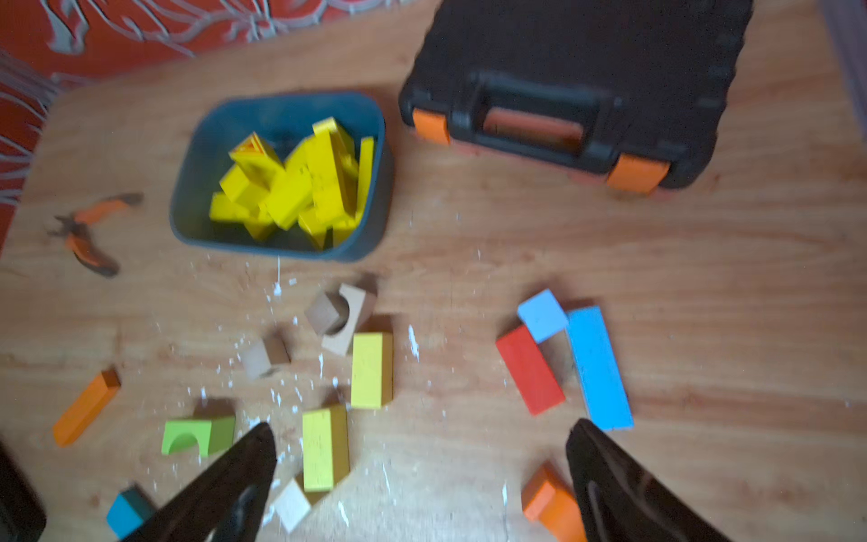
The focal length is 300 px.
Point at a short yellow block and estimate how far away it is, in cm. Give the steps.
Position in the image: (323, 424)
Edge pixels: (303, 448), (347, 446)
Span in pixels = sqrt((347 - 303)^2 + (448 - 446)^2) = 44 px
Physical span: about 3.9 cm
Depth = focal length * physical span / span in pixels = 300 * 3.9 / 44 = 26.6 cm
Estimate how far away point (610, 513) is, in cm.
7.9
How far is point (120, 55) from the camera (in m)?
0.54
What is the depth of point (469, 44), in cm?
29.6
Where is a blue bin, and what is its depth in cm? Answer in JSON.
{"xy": [281, 117], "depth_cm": 36.2}
